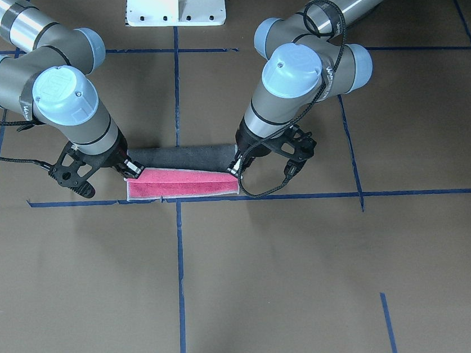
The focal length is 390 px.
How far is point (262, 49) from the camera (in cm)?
72.7
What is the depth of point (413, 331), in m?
0.75
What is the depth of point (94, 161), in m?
0.64
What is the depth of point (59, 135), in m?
0.88
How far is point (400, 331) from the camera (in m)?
0.74
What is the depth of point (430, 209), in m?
0.85
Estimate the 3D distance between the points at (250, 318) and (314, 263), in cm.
17.1
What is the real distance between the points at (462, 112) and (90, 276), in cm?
94.9
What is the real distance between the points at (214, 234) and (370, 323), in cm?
34.3
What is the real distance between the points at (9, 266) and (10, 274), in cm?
1.7
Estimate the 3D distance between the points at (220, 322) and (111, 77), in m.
0.61
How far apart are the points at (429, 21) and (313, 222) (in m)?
0.69
